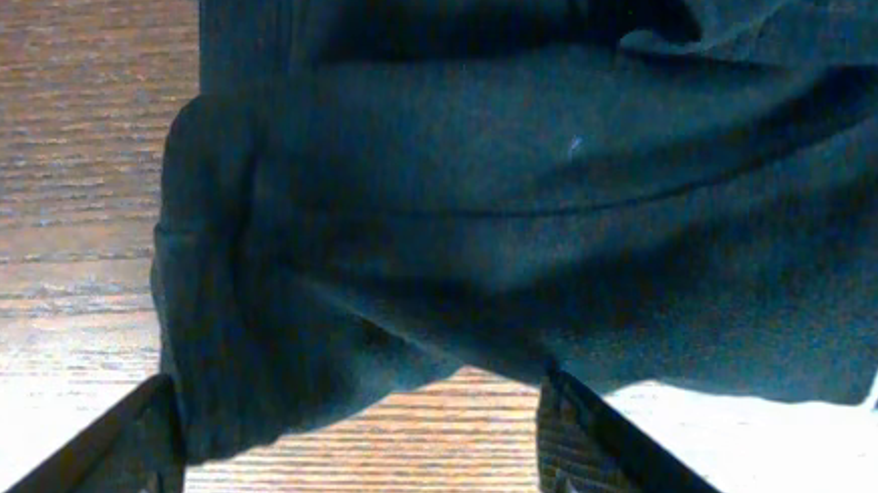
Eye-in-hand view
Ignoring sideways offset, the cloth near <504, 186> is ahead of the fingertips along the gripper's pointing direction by 0.042 m.
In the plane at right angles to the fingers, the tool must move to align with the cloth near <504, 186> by 0.028 m right and 0.015 m up.
